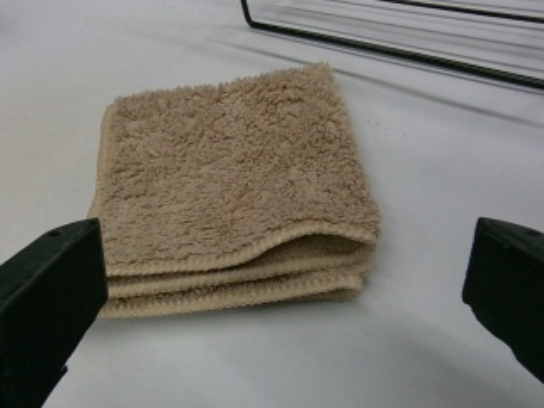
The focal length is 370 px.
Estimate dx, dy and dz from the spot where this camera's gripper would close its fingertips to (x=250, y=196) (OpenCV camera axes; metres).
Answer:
(-0.011, -0.010, 0.036)

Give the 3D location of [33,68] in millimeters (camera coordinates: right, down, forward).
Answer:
(-205, -116, 303)

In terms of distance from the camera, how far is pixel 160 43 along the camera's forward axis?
286mm

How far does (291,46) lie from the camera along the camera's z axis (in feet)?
0.816

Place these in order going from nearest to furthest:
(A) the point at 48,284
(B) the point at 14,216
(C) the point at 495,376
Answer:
1. (A) the point at 48,284
2. (C) the point at 495,376
3. (B) the point at 14,216

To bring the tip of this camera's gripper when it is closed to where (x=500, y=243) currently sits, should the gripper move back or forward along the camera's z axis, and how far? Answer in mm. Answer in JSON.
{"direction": "back", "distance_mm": 35}

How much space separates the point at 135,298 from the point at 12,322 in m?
0.085

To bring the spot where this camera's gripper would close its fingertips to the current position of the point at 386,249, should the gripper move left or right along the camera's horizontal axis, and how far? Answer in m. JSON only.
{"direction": "right", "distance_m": 0.043}

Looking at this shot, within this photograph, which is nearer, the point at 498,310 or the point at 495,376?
the point at 498,310

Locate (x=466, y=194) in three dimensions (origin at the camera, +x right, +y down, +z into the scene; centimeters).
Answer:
(8.0, -0.4, 15.6)

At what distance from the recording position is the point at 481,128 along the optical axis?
0.579 ft

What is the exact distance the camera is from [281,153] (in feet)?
0.530

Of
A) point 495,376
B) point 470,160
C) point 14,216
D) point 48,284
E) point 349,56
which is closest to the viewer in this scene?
point 48,284

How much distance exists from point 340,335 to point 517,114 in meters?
0.134

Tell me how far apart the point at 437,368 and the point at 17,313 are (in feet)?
0.386

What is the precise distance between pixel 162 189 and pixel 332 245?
8.0 centimetres

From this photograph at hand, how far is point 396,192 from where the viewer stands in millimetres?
163

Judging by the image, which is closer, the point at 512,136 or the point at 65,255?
the point at 65,255

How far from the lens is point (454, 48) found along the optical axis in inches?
8.49

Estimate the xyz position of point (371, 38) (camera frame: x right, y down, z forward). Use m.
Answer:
(0.063, -0.105, 0.238)

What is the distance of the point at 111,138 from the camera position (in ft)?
0.615

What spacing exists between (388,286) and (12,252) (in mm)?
179

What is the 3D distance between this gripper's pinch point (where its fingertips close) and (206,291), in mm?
45

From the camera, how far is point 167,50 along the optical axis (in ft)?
0.912

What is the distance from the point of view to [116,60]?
0.930 feet

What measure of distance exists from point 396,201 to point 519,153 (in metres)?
0.057
